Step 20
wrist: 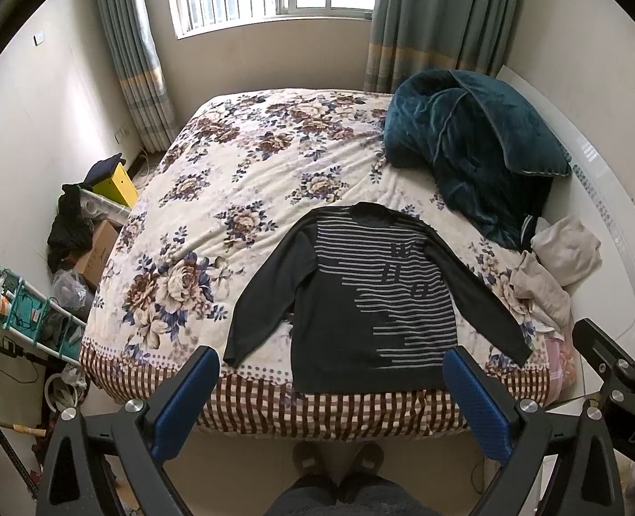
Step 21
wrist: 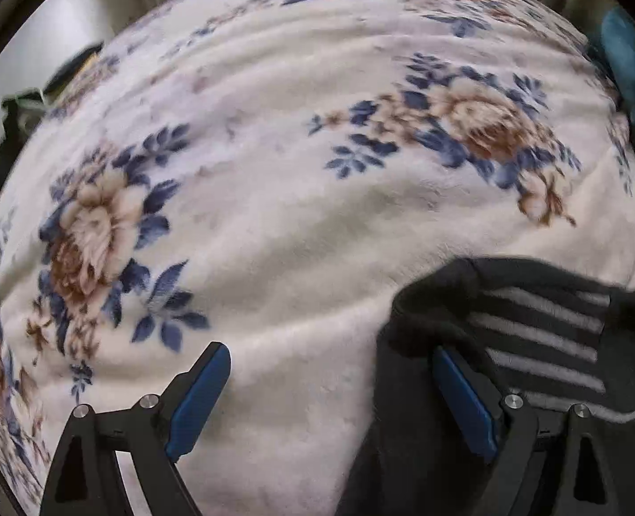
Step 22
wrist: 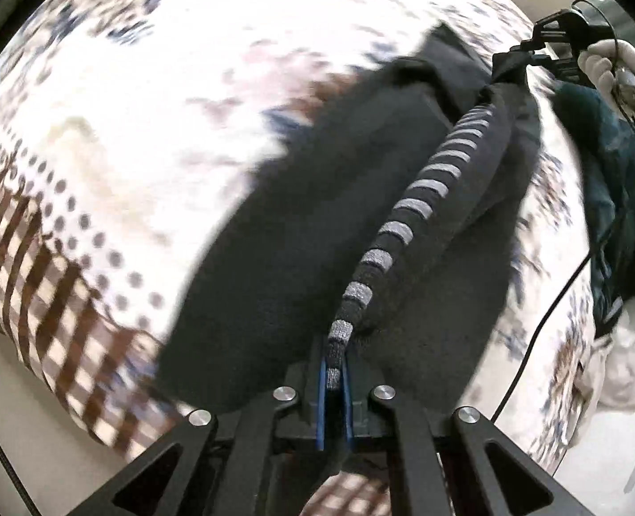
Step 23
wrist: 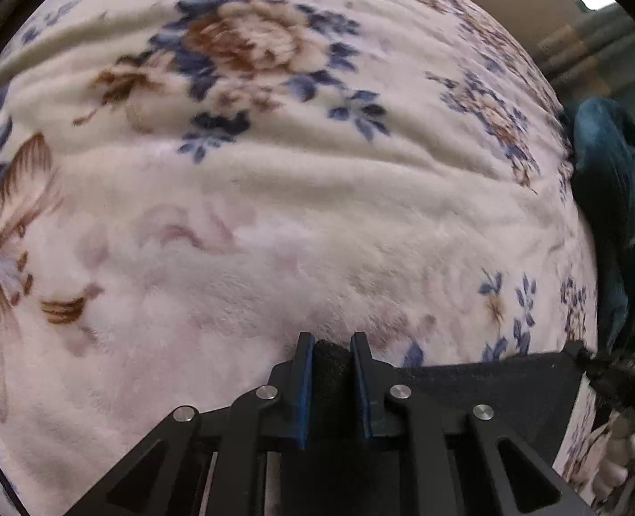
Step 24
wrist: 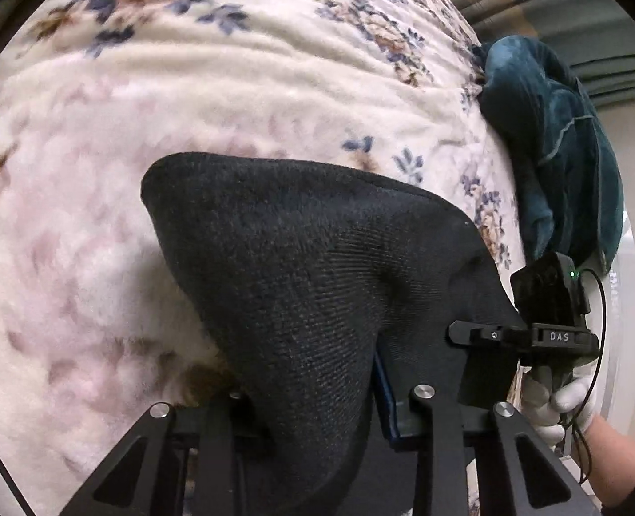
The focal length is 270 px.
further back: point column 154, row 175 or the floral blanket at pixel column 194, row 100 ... the floral blanket at pixel column 194, row 100
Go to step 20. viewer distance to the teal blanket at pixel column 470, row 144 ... 0.918 meters
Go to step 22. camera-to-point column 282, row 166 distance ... 0.185 meters
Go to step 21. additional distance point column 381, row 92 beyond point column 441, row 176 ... 0.027 meters
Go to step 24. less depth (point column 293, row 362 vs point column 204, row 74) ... point column 293, row 362
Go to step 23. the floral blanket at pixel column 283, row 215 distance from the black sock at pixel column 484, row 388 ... 0.167 meters
